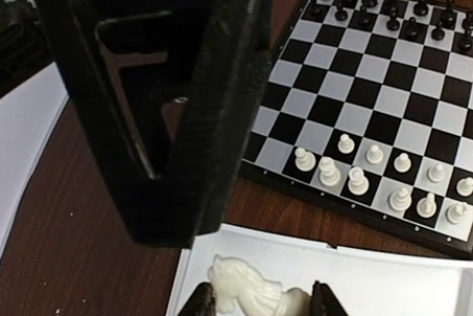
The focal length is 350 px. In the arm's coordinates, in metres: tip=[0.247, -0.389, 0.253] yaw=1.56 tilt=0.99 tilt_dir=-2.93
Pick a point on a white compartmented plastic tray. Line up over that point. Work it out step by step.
White compartmented plastic tray: at (400, 299)
Going straight down, the gripper lands at: (264, 299)
Error right in the image ≈ 0.050 m
Error up in the image ≈ -0.004 m
Image right, in the arm's axes = (cos(yaw), sin(yaw)) = (cos(1.56), sin(1.56)) = (0.011, 1.000)
Image up, in the arm's axes = (-sin(yaw), cos(yaw)) = (-1.000, 0.011)
Move = error right × image right + error up × image up = 0.050 × (0.011, 1.000) + (-0.004) × (-1.000, 0.011) = (0.005, 0.050) m
Goal = tip + move = (0.247, -0.389) + (0.005, 0.050) = (0.252, -0.339) m
Length of the move = √(0.005² + 0.050²) = 0.050 m
Lined up to begin with (within 0.02 m)? 0.050 ≥ 0.02, so no
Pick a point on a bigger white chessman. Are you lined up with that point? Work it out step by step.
Bigger white chessman: at (273, 308)
Going straight down, the gripper lands at: (264, 299)
Error right in the image ≈ 0.005 m
Error up in the image ≈ -0.003 m
Image right, in the arm's axes = (cos(yaw), sin(yaw)) = (cos(1.56), sin(1.56)) = (0.011, 1.000)
Image up, in the arm's axes = (-sin(yaw), cos(yaw)) = (-1.000, 0.011)
Move = error right × image right + error up × image up = 0.005 × (0.011, 1.000) + (-0.003) × (-1.000, 0.011) = (0.003, 0.005) m
Goal = tip + move = (0.247, -0.389) + (0.003, 0.005) = (0.250, -0.384) m
Length of the move = √(0.003² + 0.005²) = 0.006 m
Lined up (within 0.02 m)? 0.006 < 0.02, so yes
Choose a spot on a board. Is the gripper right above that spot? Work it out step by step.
Board: at (419, 96)
Going straight down, the gripper lands at: (264, 299)
Error right in the image ≈ 0.096 m
Error up in the image ≈ 0.188 m
Image right, in the arm's axes = (cos(yaw), sin(yaw)) = (cos(1.56), sin(1.56)) = (0.011, 1.000)
Image up, in the arm's axes = (-sin(yaw), cos(yaw)) = (-1.000, 0.011)
Move = error right × image right + error up × image up = 0.096 × (0.011, 1.000) + 0.188 × (-1.000, 0.011) = (-0.187, 0.098) m
Goal = tip + move = (0.247, -0.389) + (-0.187, 0.098) = (0.060, -0.291) m
Length of the move = √((-0.187)² + 0.098²) = 0.211 m
Lined up (within 0.02 m)? 0.211 ≥ 0.02, so no
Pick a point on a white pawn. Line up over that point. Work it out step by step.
White pawn: at (358, 184)
Going straight down, the gripper lands at: (264, 299)
Error right in the image ≈ 0.022 m
Error up in the image ≈ 0.098 m
Image right, in the arm's axes = (cos(yaw), sin(yaw)) = (cos(1.56), sin(1.56)) = (0.011, 1.000)
Image up, in the arm's axes = (-sin(yaw), cos(yaw)) = (-1.000, 0.011)
Move = error right × image right + error up × image up = 0.022 × (0.011, 1.000) + 0.098 × (-1.000, 0.011) = (-0.098, 0.023) m
Goal = tip + move = (0.247, -0.389) + (-0.098, 0.023) = (0.149, -0.366) m
Length of the move = √((-0.098)² + 0.023²) = 0.101 m
Lined up to begin with (within 0.02 m)? 0.101 ≥ 0.02, so no
